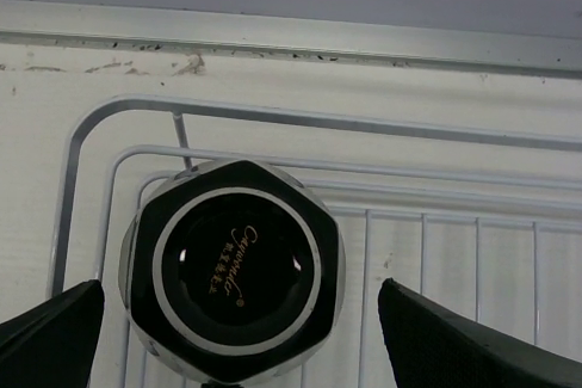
**Question:** Determine how far the end effector tips are from the black cup @ 233,264.
**Answer:** The separation between the fingertips and the black cup @ 233,264 measures 1.7 centimeters.

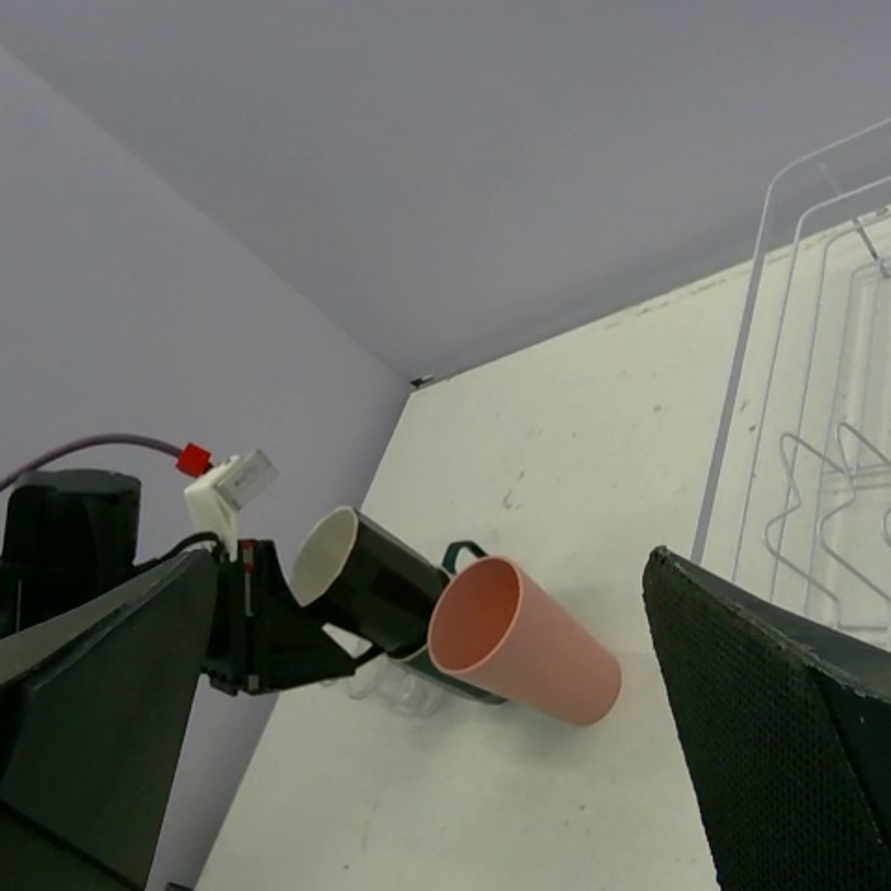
**Question:** Determine how far the end effector tips are from the rack @ 854,509.
**Answer:** The separation between the fingertips and the rack @ 854,509 measures 42.4 centimeters.

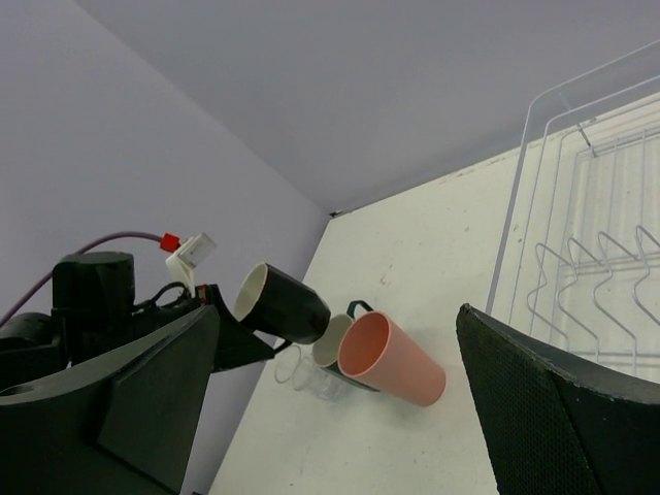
**Question:** Determine how far the end effector tips are from the rack @ 575,284.
**Answer:** The separation between the fingertips and the rack @ 575,284 measures 42.5 centimeters.

